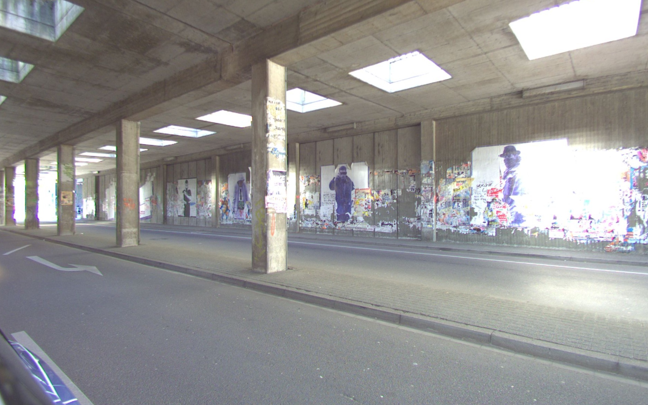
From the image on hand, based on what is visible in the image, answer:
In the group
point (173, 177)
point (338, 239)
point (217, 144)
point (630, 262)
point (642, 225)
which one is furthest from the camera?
point (173, 177)

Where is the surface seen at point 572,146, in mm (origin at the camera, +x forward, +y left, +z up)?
(10468, -7409, 1636)

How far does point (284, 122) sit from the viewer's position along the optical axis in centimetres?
693

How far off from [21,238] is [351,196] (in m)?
16.0

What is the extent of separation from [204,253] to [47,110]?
27.3ft

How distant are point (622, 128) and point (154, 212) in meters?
28.5

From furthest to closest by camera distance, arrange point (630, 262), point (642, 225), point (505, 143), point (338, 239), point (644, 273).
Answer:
1. point (338, 239)
2. point (505, 143)
3. point (642, 225)
4. point (630, 262)
5. point (644, 273)

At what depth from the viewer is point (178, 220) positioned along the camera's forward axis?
25377 mm

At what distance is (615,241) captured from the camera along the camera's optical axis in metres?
9.86

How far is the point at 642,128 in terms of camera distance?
9.52 m

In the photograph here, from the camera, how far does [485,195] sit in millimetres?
12005

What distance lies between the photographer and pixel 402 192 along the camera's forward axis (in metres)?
14.0

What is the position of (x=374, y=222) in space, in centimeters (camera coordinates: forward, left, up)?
(1484, -217, -83)

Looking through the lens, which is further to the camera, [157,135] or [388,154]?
[157,135]

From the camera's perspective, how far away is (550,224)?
10.9 metres

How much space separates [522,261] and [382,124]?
7557mm

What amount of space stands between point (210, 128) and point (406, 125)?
855 centimetres

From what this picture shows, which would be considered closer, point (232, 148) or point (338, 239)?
point (338, 239)

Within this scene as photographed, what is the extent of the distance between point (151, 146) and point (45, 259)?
1154 centimetres

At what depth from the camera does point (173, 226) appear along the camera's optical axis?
25.7m

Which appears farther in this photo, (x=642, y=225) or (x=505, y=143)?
(x=505, y=143)

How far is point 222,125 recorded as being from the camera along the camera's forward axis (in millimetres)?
14881

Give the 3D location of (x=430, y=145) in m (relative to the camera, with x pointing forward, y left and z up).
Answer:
(13.01, -3.99, 2.07)
